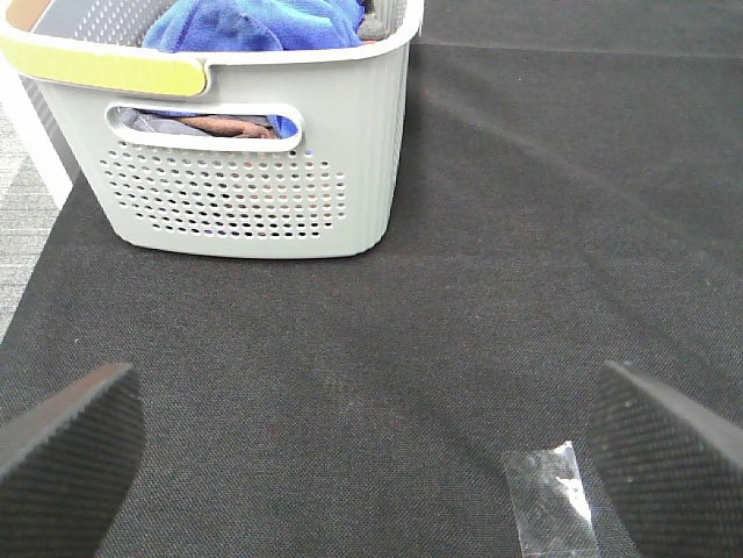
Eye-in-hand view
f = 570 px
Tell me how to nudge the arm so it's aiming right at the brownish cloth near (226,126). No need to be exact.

Left by 5 inches, then up by 0 inches

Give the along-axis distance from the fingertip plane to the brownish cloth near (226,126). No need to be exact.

15 inches

